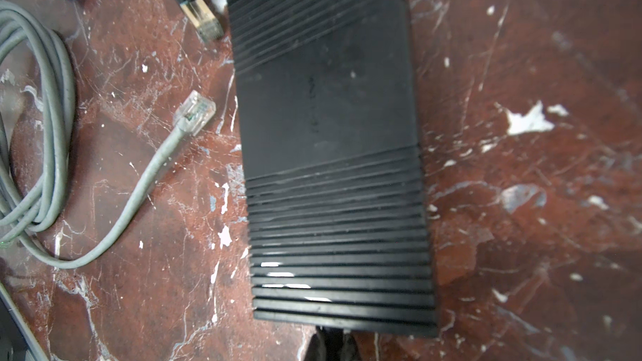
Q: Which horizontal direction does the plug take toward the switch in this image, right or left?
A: Right.
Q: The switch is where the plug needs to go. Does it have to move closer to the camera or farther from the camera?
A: Closer.
